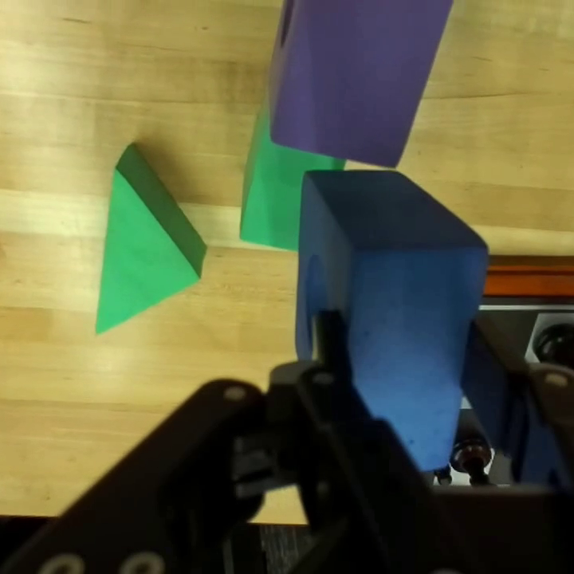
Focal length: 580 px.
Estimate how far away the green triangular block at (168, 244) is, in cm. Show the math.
Physical size ≈ 5.6 cm
Edge pixels: (106, 237), (206, 249)
Size in the image = √((206 − 106)² + (249 − 237)²) = 101 px
Distance from the camera = focal length × physical size / size in the image = 580 × 5.6 / 101 = 32.2 cm
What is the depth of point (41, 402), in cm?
40.5
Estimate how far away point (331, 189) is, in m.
0.19
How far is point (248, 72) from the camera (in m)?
0.29
